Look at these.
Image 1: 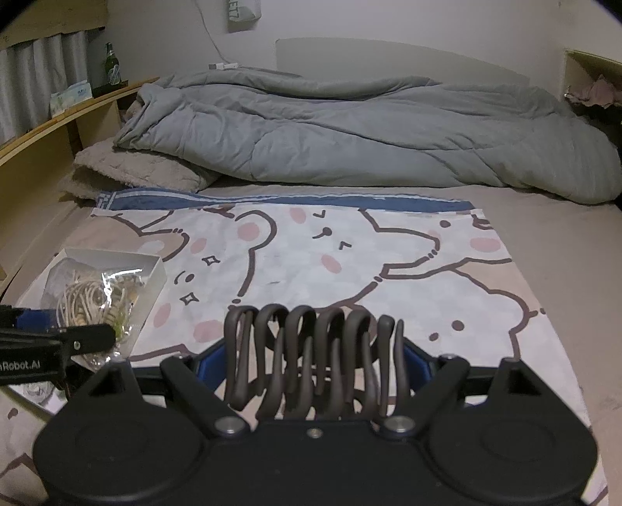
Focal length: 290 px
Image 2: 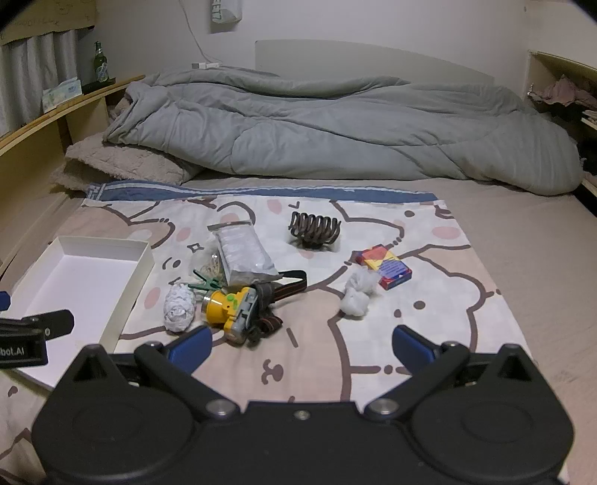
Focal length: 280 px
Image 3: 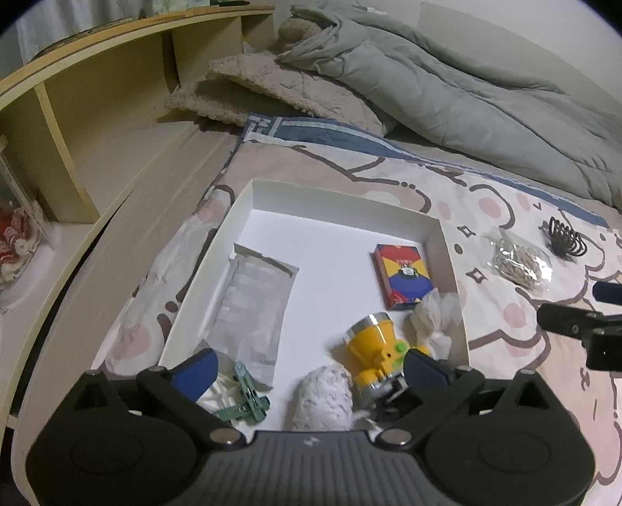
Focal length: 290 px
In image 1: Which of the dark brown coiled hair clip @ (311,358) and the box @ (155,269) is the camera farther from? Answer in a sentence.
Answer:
I think the box.
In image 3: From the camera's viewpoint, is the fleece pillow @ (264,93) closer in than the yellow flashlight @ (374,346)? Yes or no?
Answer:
No
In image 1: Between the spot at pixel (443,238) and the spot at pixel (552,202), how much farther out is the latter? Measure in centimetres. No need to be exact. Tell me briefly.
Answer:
Just about 15 cm.
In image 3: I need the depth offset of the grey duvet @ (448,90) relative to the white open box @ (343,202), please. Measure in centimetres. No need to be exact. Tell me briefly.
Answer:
Around 18 cm, I think.
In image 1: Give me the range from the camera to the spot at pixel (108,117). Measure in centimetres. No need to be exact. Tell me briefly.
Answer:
Close to 79 cm.
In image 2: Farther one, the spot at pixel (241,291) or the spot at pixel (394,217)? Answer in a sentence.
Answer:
The spot at pixel (394,217) sits farther back.
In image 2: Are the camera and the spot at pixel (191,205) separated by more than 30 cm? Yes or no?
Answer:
Yes
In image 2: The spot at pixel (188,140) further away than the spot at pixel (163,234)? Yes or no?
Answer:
Yes
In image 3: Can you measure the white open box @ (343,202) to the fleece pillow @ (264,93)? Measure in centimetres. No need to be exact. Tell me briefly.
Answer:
Looks like 34 cm.
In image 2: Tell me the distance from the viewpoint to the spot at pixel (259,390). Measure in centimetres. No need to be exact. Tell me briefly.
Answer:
Estimated at 31 cm.
